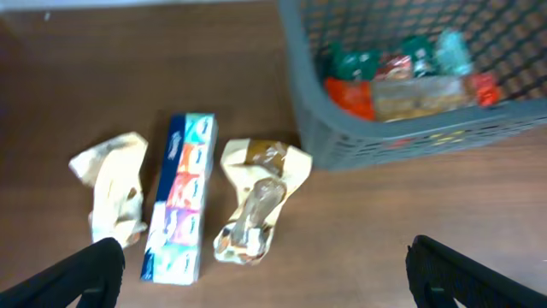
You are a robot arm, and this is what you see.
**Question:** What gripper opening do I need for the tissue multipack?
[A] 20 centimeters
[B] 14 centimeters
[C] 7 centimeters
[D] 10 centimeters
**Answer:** C

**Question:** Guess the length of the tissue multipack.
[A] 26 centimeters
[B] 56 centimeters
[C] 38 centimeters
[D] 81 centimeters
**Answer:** A

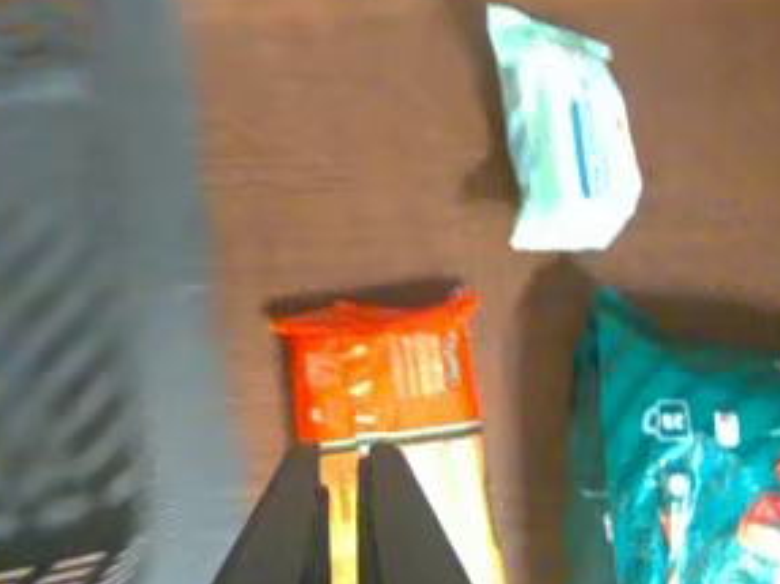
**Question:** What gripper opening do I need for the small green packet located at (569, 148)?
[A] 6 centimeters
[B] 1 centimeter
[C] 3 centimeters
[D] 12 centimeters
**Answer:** A

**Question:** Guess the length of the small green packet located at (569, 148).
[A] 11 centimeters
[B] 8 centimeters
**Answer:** A

